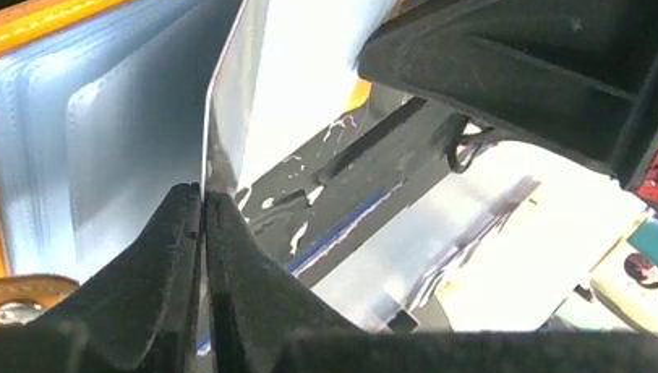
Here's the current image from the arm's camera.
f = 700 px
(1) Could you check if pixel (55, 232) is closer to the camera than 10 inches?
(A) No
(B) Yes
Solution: (B) Yes
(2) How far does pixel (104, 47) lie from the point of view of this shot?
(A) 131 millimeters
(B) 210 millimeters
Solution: (A) 131 millimeters
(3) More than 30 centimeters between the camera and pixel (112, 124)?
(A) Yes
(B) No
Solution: (B) No
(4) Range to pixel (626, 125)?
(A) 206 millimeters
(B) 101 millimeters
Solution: (A) 206 millimeters
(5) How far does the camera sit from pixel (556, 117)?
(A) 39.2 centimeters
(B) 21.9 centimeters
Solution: (B) 21.9 centimeters
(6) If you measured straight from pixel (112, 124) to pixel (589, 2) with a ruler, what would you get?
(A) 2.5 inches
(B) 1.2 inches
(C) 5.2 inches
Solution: (C) 5.2 inches
